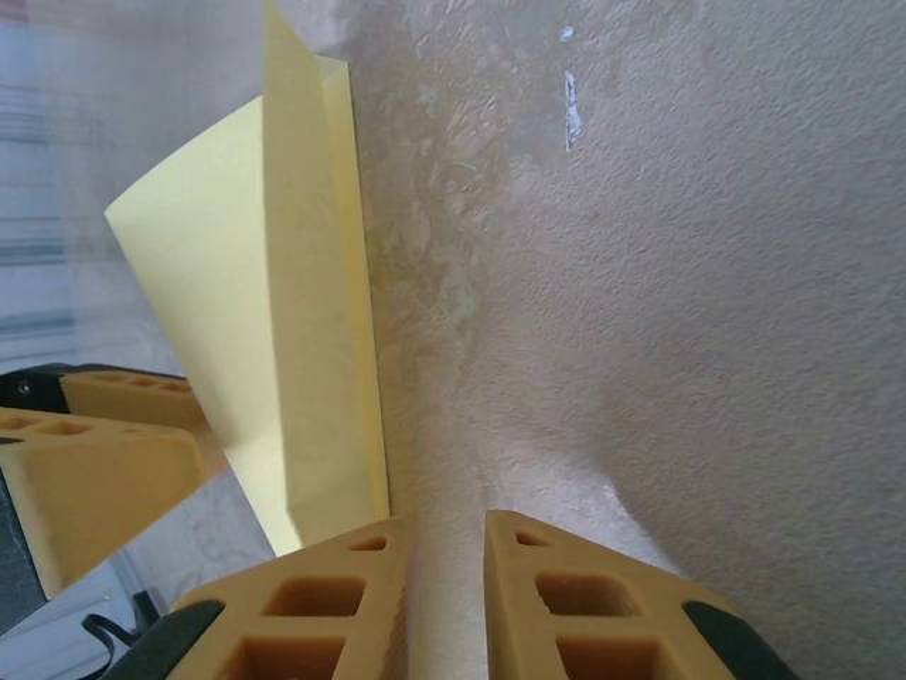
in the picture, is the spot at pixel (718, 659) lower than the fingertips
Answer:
Yes.
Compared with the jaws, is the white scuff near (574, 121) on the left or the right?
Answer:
Right, that's it.
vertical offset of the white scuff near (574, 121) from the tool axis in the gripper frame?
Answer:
You need 0.063 metres up.
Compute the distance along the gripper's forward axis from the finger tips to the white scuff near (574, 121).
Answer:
Close to 0.030 metres.
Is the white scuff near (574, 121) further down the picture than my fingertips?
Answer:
No.
